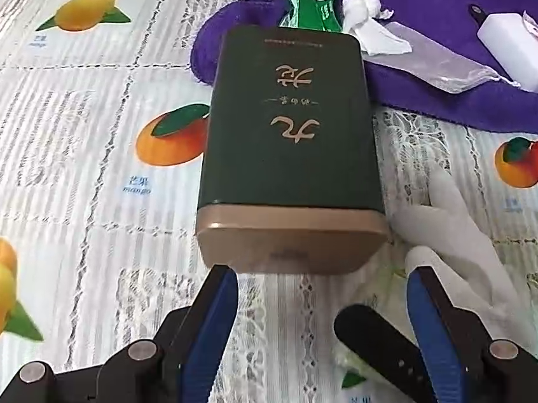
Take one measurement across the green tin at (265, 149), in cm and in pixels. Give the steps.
Real size ≈ 7.5 cm
Opposite edges: (205, 146), (376, 157)
Size in the image = √((376 − 205)² + (157 − 146)²) = 171 px
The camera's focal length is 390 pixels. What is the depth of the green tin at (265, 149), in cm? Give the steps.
Distance from the camera = focal length × real size / size in the image = 390 × 7.5 / 171 = 17.1 cm
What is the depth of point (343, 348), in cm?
18.7
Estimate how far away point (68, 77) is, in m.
0.236
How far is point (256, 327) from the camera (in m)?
0.185
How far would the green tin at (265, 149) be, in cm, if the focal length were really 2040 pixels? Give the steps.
Distance from the camera = focal length × real size / size in the image = 2040 × 7.5 / 171 = 89.5 cm
